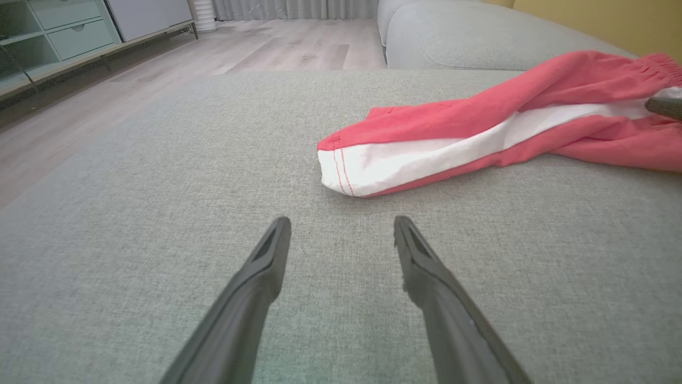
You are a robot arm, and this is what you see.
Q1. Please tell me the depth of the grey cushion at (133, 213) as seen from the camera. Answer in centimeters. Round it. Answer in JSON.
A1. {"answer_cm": 17}

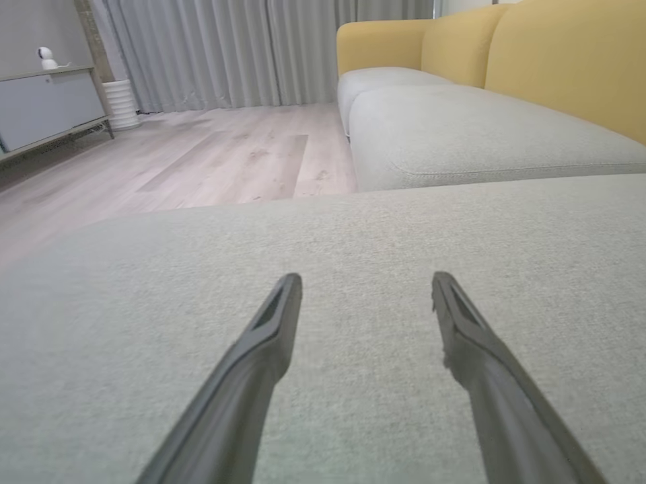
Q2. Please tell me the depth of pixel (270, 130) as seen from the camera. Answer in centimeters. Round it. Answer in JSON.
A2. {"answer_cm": 246}

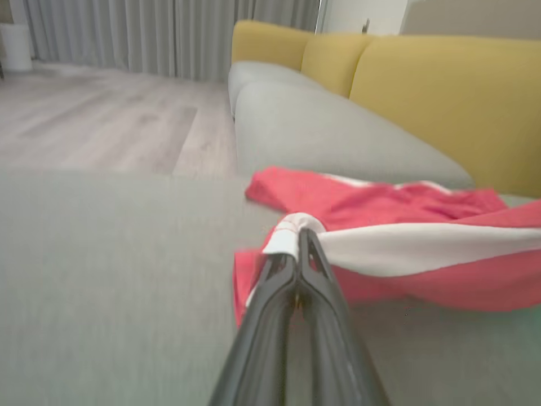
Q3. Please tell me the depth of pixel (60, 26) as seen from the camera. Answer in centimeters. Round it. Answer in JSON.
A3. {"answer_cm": 296}

